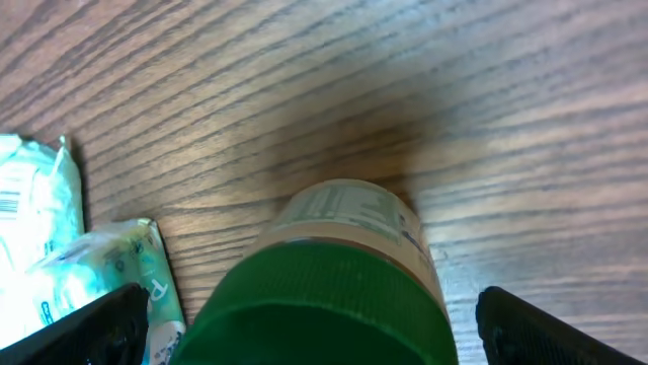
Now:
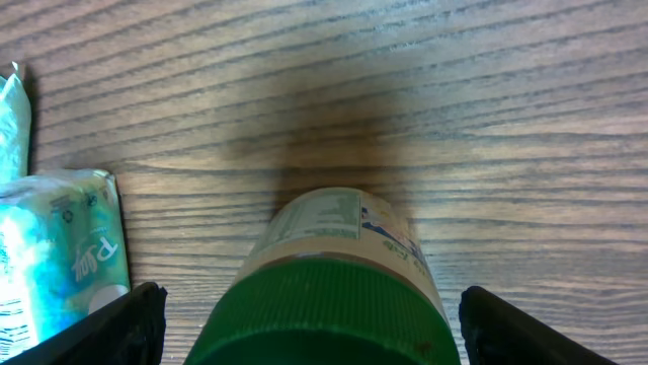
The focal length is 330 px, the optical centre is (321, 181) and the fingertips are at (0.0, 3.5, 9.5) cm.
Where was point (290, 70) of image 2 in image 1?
[295, 99]
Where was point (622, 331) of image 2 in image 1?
out of view
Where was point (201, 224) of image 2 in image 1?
[238, 255]
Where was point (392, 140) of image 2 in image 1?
[406, 148]
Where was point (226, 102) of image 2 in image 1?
[243, 139]
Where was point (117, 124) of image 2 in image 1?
[151, 175]
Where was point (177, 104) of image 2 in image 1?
[200, 148]
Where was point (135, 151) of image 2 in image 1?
[170, 196]
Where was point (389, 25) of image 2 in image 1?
[382, 39]
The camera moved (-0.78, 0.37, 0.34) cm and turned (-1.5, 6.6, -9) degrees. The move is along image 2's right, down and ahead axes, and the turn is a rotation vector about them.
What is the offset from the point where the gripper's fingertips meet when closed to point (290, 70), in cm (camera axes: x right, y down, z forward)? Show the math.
Same point in image 1: (295, 99)
Lens distortion: small
With the camera's turn undone = (295, 99) rotated by (1.5, -6.6, 9) degrees = (270, 82)
Shift in x = 270 − 290 = -20 px
Pixels from centre = 270 − 321 = -51 px
Depth = (focal length × move right − pixels from centre × move ahead) / shift = (330 × (-0.78) − (-51) × 0.34) / (-20) = (-257.4 − (-17.34)) / (-20) = -240.06 / (-20) = 12.0 cm
Right of the camera = (x − centre x) × depth / focal length = (290 − 321) × 12.0 / 330 = -1.1 cm
Down from the camera = (y − centre y) × depth / focal length = (70 − 181) × 12.0 / 330 = -4.0 cm
Offset = (right, down, depth) − fingertips = (-1.1, -4.0, 12.0) − (0.0, 3.5, 9.5) = (-1.1, -7.5, 2.5) cm
Is that point where the fingertips would close? no
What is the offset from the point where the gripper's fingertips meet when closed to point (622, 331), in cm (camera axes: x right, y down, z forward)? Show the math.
Same point in image 1: out of view, so can't triangulate
Depth by eye ≈ 14.1 cm
Right of the camera ≈ 13.0 cm
Down from the camera ≈ 6.5 cm
Offset = (right, down, depth) − fingertips = (13.0, 6.5, 14.1) − (0.0, 3.5, 9.5) = (13.0, 3.0, 4.6) cm
Is that point where the fingertips would close? no
